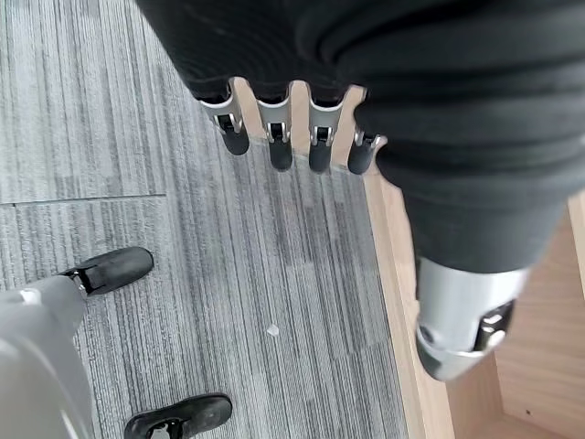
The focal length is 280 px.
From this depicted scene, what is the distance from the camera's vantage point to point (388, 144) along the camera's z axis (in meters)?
0.07

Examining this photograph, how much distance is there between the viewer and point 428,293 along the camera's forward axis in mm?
81

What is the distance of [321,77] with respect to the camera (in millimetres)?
79

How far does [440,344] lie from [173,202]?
573mm

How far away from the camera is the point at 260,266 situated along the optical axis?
2.078ft

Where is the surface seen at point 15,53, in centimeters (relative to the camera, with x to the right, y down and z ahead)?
(-49.2, -31.5, 48.4)

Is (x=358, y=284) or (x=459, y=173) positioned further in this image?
(x=358, y=284)

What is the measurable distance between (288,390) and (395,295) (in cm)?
35.6

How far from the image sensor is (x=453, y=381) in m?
0.77

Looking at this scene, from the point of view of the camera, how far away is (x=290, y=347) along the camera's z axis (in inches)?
25.45

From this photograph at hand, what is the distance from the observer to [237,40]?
6.7 centimetres

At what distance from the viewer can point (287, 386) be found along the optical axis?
0.63 metres

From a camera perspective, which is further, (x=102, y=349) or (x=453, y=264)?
(x=102, y=349)

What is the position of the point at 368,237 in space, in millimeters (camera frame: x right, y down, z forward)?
(193, 5, 787)

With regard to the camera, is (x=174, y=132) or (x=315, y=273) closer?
(x=174, y=132)

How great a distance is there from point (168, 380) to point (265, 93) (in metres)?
0.57

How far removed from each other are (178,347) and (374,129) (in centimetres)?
58.7
